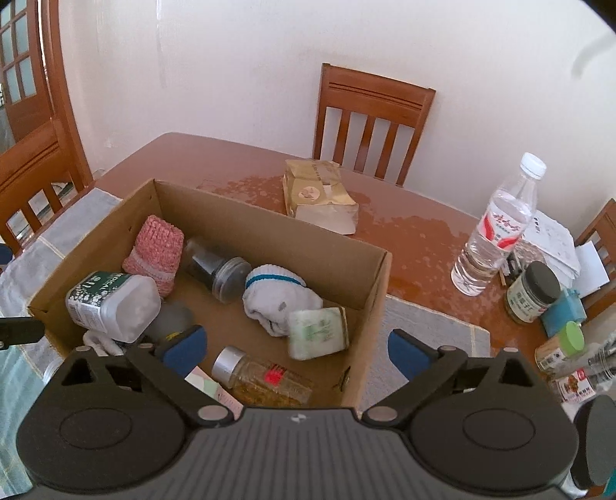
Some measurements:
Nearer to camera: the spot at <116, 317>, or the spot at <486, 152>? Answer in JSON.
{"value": "spot at <116, 317>"}
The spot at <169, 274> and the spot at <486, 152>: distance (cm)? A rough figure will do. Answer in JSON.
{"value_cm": 106}
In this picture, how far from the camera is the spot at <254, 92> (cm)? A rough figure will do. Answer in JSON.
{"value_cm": 98}
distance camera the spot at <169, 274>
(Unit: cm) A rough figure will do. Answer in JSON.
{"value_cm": 30}
